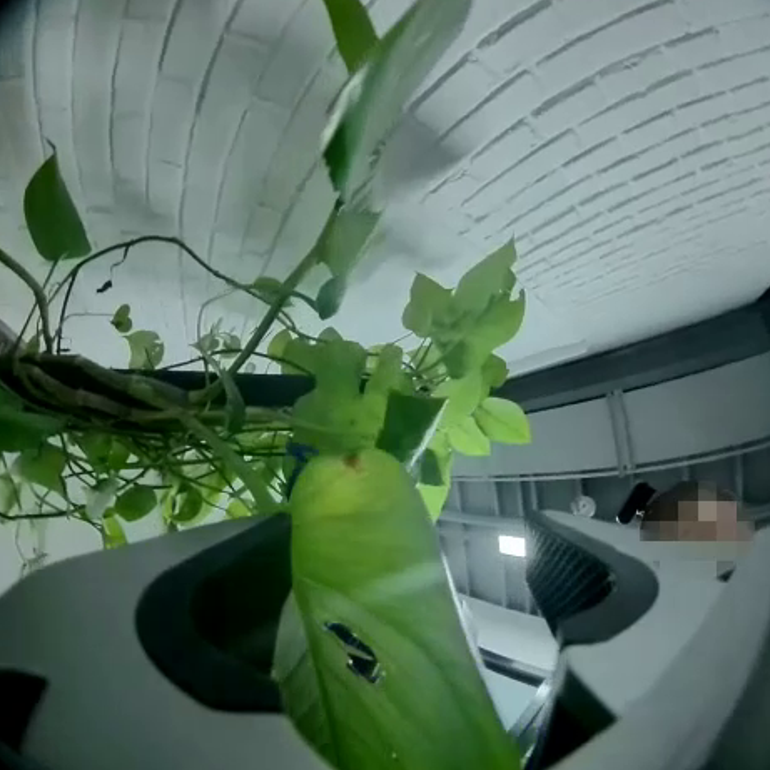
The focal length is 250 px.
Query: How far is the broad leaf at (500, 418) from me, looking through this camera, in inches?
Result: 25.9
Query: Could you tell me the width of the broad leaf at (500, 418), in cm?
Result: 14.0
